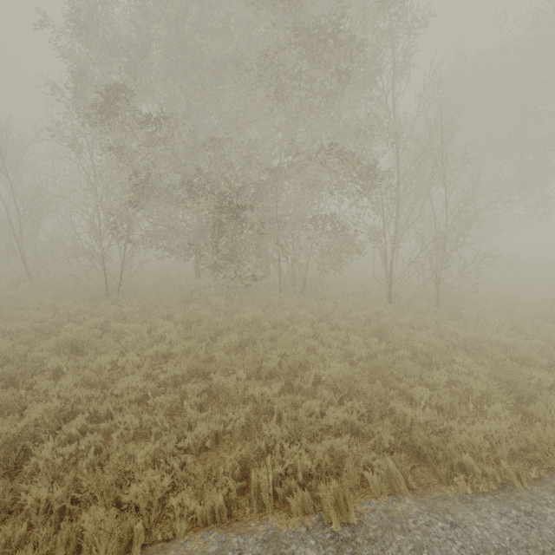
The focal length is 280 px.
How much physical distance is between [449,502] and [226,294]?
419 inches

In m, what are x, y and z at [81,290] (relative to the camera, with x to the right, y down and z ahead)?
(-9.72, 0.67, 13.73)

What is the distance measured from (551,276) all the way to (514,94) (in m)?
12.3

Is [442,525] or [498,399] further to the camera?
[498,399]

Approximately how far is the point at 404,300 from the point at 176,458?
1019 cm

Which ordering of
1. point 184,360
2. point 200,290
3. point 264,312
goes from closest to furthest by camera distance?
point 184,360, point 264,312, point 200,290

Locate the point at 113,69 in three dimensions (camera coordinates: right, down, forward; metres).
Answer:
(-7.93, -10.02, 13.38)

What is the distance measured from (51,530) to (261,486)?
109 inches

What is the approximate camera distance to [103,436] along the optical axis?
513 cm

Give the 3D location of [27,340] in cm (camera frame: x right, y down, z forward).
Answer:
(-754, 189, 836)

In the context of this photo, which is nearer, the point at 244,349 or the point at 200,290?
the point at 244,349

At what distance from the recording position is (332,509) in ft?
10.6

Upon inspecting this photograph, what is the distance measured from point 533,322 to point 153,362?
40.1ft

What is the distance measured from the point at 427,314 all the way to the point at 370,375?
18.4 feet

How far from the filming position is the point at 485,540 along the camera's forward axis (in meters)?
3.03

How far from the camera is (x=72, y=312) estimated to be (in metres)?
10.2

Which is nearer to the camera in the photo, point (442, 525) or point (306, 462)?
point (442, 525)

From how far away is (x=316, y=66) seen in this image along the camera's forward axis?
359 inches

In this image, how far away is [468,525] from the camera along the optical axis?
3176 millimetres

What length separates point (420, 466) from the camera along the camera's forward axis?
4.48 m

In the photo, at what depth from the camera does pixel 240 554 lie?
9.56 feet

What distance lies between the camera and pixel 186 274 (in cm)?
1630

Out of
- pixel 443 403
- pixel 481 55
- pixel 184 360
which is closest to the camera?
pixel 443 403
